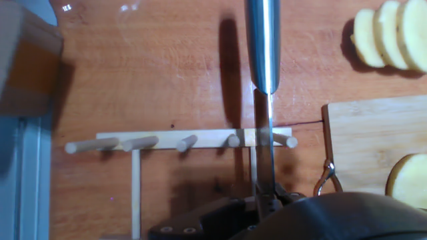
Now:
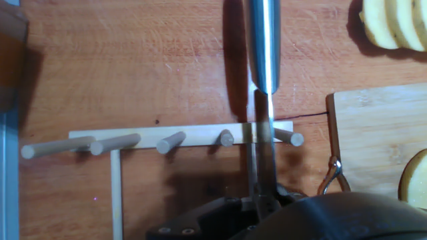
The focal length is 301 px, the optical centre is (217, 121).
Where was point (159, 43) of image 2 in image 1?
[176, 58]
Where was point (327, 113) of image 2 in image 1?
[322, 121]
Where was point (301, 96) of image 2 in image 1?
[300, 106]
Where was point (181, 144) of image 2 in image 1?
[193, 146]
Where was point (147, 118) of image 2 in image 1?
[164, 123]
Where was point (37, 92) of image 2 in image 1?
[69, 99]
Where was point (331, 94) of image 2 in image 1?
[326, 104]
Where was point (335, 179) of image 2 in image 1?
[329, 179]
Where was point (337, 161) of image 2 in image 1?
[330, 164]
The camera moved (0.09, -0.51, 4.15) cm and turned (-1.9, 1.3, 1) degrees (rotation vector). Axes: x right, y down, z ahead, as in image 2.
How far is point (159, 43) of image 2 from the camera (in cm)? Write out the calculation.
In image 1: (176, 58)
Lens distortion: small
Without the rotation = (176, 58) rotated by (1.9, -1.3, -1) degrees = (167, 48)
Disparity in x = 167 - 159 = 8 px, too small to triangulate
Depth ≈ 30.4 cm
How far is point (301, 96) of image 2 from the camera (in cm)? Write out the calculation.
In image 1: (300, 106)
Lens distortion: small
Without the rotation = (300, 106) rotated by (1.9, -1.3, -1) degrees = (293, 95)
Disparity in x = 293 - 301 = -8 px, too small to triangulate
Depth ≈ 30.2 cm
